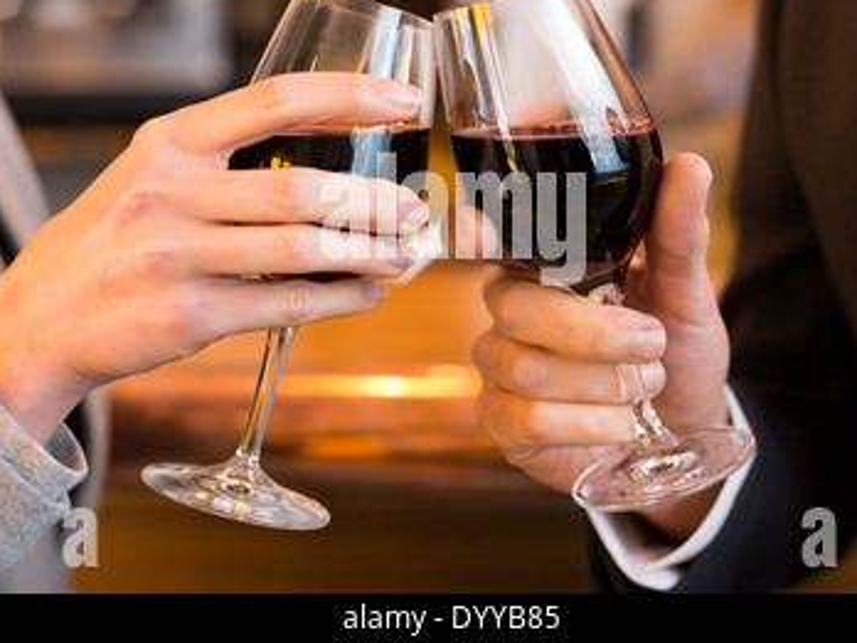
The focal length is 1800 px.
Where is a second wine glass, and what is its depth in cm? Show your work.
Location: (331, 151)
Opposite edges: (232, 516), (370, 3)
Apparent span = sqrt((370 - 232)^2 + (516 - 3)^2) = 531 px
Physical span: about 19.0 cm
Depth = focal length * physical span / apparent span = 1800 * 19.0 / 531 = 64.4 cm
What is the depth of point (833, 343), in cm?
86.6
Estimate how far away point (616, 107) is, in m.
0.657
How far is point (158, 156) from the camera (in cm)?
59.1
